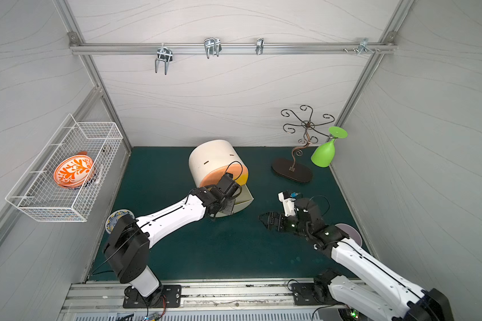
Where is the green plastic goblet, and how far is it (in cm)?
(321, 157), 89.4 cm
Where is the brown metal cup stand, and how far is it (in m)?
(293, 170), 1.114 m
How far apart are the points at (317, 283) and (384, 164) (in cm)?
54.6
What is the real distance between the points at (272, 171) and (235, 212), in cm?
34.9
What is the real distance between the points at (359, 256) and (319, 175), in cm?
63.4
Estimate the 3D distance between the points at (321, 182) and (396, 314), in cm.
70.7
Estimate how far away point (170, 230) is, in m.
0.509
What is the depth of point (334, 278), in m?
0.650
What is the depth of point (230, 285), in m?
0.785
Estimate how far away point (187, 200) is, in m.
0.563
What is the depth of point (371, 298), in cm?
53.8
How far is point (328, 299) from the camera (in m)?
0.682
